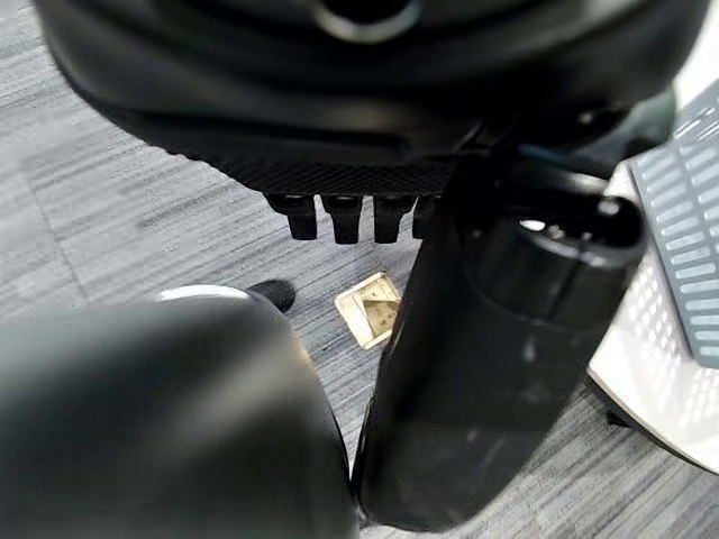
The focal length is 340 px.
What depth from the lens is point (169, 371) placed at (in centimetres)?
6.6

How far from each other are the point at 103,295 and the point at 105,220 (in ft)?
0.437

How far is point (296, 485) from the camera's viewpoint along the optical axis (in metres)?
0.078

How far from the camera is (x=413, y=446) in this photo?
0.200ft

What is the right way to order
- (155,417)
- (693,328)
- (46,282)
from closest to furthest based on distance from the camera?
(155,417), (693,328), (46,282)

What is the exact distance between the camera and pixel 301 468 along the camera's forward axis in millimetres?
80

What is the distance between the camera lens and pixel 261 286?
608mm

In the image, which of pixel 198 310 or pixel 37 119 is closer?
pixel 198 310

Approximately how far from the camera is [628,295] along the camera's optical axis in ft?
1.075

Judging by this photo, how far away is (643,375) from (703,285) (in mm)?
93

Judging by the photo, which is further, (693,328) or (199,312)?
(693,328)

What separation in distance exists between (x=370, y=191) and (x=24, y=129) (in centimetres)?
85.5

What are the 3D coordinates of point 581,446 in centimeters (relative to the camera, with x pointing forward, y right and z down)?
(66.0, 39.6, 31.7)

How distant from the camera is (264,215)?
2.094 ft

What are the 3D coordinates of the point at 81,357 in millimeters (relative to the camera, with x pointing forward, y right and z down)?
(61, -53, 13)

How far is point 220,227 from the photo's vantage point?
0.621m

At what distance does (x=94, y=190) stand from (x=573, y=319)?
2.570 ft

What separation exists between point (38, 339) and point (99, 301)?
65.0cm

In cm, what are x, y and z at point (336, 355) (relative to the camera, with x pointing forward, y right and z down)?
(61.2, -7.2, 13.2)

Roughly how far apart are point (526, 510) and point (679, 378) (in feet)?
1.461

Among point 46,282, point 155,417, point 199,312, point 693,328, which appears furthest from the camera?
point 46,282

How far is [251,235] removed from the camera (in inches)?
24.69

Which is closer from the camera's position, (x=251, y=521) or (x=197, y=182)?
(x=251, y=521)
